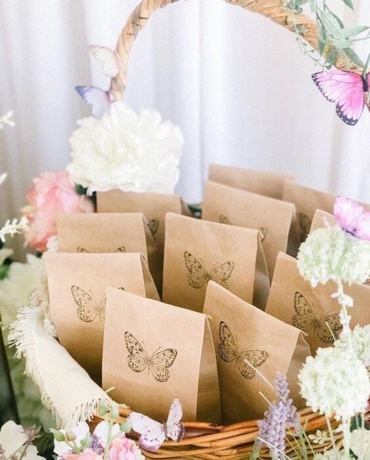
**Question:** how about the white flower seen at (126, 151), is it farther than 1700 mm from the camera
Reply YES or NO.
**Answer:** NO

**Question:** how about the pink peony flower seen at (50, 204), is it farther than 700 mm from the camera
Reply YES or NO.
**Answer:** YES

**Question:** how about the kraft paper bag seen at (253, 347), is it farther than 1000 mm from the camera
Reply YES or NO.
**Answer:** NO

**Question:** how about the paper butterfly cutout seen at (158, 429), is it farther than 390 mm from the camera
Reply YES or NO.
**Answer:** YES

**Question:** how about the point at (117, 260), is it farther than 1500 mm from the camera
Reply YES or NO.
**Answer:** NO

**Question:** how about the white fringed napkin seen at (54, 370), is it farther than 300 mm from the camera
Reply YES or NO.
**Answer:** YES

